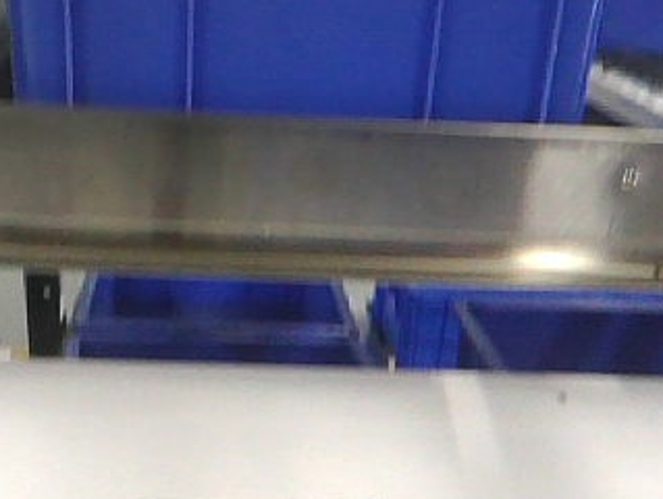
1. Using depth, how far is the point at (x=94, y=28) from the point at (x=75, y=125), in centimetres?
I'd say 5.4 cm.
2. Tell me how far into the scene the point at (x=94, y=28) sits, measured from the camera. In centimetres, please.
56.7 cm.
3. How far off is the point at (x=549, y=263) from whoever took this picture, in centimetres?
Approximately 64.4 cm.
